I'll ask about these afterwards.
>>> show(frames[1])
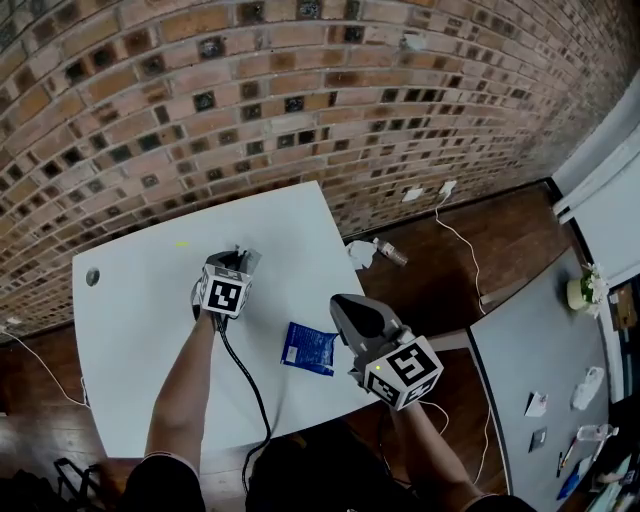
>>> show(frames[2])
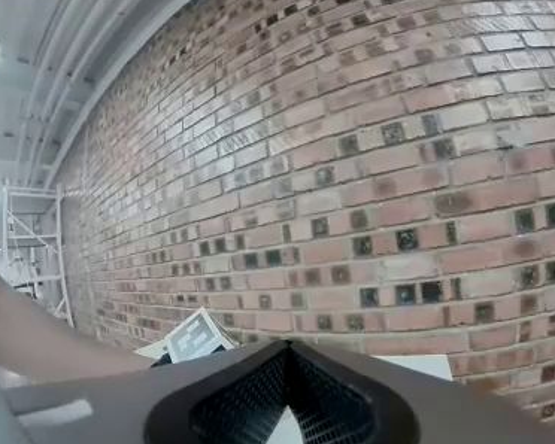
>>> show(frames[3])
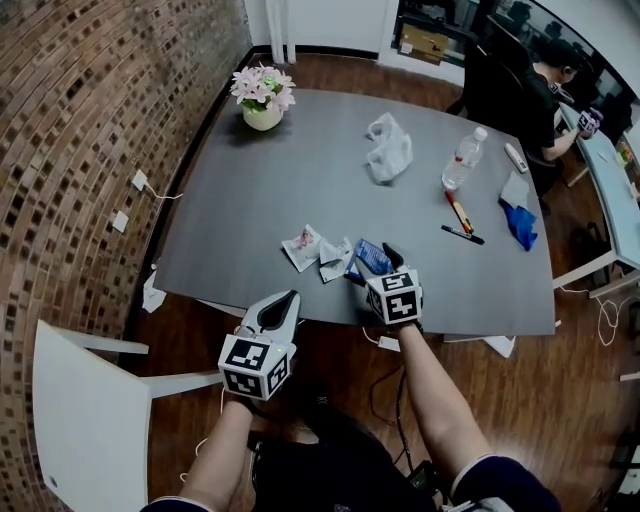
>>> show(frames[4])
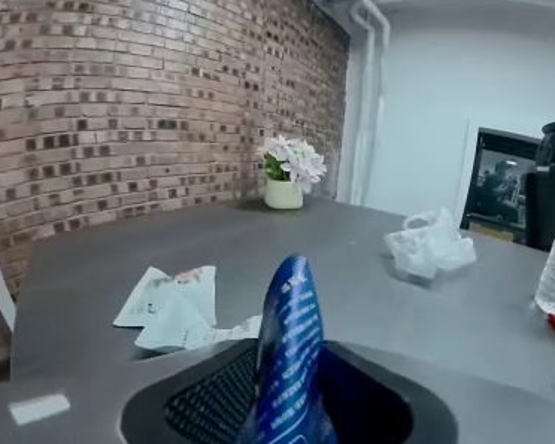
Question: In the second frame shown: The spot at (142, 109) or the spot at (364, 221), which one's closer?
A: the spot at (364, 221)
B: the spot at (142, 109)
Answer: A

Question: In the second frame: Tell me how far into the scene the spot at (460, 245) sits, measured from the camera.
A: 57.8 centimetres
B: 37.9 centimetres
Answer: B

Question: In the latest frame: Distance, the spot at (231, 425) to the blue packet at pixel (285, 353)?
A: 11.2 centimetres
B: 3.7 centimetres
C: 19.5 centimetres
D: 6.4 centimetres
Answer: B

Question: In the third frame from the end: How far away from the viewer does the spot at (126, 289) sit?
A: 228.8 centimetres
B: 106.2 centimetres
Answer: B

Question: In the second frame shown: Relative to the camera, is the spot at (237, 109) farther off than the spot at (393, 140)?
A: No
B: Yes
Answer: B

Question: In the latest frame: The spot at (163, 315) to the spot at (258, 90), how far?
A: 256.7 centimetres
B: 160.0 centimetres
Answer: B

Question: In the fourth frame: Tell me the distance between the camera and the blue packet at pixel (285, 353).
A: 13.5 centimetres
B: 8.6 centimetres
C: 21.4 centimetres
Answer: B

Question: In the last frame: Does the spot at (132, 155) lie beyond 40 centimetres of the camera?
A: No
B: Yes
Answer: B

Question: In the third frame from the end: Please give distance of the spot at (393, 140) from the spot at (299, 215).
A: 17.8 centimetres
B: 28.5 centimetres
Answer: B

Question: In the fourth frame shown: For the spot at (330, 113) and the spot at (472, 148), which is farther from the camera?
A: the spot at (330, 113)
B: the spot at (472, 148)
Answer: A

